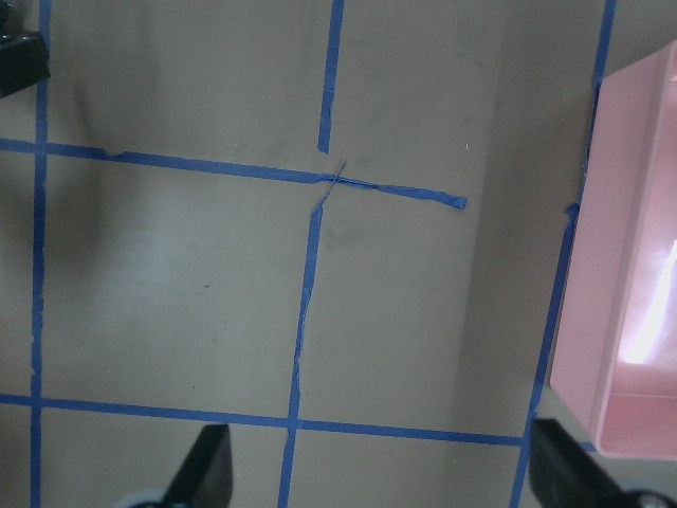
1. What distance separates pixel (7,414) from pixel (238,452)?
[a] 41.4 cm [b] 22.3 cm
[b] 22.3 cm
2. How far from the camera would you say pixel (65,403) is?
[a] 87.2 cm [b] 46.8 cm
[b] 46.8 cm
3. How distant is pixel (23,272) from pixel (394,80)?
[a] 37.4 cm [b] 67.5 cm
[a] 37.4 cm
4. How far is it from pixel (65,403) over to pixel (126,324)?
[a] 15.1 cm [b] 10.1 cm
[b] 10.1 cm
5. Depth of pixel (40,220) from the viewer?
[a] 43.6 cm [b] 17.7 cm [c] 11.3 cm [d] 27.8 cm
[a] 43.6 cm
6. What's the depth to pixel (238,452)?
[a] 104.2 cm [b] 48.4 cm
[b] 48.4 cm
